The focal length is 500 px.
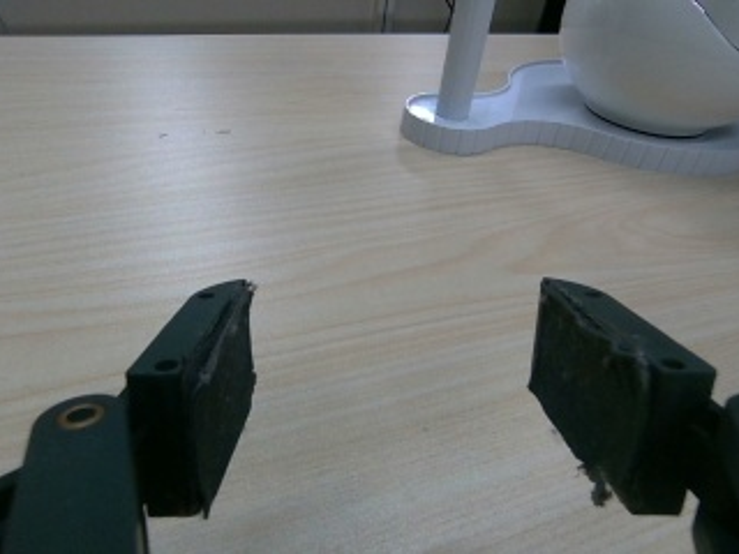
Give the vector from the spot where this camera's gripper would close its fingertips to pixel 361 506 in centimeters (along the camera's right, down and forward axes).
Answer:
(-0.8, 5.0, 1.1)

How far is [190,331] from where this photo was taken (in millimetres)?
77

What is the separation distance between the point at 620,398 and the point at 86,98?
1.082ft

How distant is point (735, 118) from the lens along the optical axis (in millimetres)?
284

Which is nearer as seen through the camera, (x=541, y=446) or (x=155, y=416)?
(x=155, y=416)

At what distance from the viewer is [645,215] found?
259 millimetres

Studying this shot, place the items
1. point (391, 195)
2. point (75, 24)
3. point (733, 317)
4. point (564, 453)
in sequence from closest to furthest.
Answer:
point (564, 453) < point (733, 317) < point (391, 195) < point (75, 24)

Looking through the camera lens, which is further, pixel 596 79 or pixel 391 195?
pixel 596 79

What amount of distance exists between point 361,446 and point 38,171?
20.2cm

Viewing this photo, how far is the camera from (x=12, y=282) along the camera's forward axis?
171mm

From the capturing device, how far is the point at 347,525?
12.1cm

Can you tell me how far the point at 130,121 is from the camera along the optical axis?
28.0 centimetres

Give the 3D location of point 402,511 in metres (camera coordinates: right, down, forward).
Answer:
(0.008, 0.059, 0.125)

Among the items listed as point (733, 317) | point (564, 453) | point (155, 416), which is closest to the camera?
point (155, 416)

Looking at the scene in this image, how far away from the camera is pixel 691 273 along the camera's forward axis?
223 millimetres

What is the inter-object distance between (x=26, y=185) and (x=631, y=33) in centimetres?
30.5

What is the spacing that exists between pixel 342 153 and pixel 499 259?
4.37 inches

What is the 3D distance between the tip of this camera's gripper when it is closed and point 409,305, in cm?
7.2

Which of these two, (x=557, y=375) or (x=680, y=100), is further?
(x=680, y=100)

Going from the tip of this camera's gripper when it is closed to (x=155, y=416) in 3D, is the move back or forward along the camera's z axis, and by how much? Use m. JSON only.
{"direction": "back", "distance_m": 0.048}

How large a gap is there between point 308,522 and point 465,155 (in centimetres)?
22.3

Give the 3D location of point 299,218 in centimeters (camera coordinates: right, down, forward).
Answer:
(-3.1, -2.6, 22.2)

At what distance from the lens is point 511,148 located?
11.91 inches

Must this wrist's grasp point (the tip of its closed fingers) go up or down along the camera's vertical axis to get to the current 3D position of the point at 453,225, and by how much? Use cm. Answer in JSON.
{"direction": "up", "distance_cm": 3.1}

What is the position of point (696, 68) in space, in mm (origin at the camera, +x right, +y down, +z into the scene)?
(166, -106, 258)

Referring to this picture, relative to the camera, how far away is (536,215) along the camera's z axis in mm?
247

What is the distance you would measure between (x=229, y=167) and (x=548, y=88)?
0.232 meters
